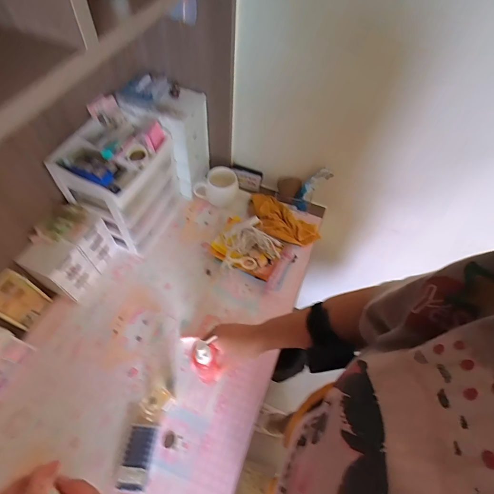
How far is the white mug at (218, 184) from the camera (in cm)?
86.3
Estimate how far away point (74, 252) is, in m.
0.64
